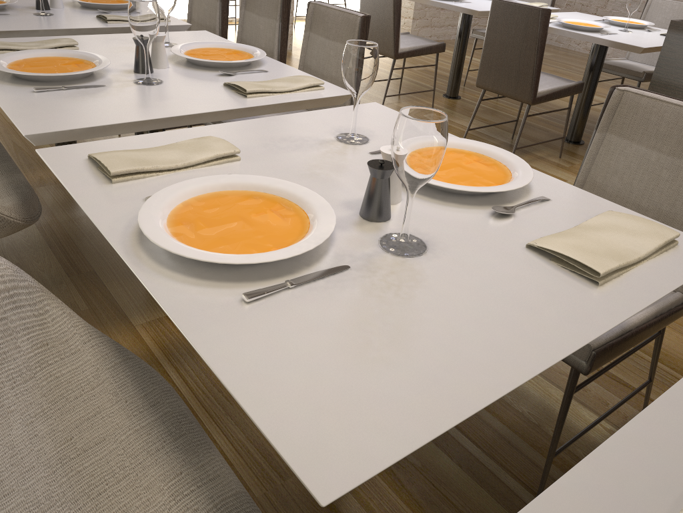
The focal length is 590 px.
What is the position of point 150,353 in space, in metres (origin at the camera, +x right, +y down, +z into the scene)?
(-0.59, 0.38, 1.83)

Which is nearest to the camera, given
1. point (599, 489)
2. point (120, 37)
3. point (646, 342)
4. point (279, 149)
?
point (599, 489)

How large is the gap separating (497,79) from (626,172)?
1981mm

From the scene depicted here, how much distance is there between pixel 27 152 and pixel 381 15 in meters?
2.37

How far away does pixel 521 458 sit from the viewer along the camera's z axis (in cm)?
159

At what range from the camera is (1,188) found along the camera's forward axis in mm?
1596

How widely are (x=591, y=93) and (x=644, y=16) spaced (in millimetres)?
1004

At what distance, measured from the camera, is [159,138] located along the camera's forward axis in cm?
134

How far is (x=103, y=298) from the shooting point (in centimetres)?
205

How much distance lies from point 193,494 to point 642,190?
132 cm

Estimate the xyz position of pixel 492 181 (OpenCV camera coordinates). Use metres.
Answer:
(0.32, -0.11, 1.24)

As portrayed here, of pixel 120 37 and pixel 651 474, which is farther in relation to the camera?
pixel 120 37

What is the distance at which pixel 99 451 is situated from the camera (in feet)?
2.95

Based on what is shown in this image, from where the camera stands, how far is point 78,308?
1987 millimetres

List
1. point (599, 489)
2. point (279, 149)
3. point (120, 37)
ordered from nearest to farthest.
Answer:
point (599, 489), point (279, 149), point (120, 37)

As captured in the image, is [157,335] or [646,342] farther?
[157,335]

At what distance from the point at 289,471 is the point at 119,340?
2.39 ft

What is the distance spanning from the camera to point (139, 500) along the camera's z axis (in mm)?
827

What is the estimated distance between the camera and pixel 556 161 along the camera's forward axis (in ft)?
12.1

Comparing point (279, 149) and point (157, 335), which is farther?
point (157, 335)

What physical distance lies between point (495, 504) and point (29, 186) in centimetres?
148

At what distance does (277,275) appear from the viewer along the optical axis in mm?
884

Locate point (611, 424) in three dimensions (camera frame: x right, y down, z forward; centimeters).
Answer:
(79, 56, 173)
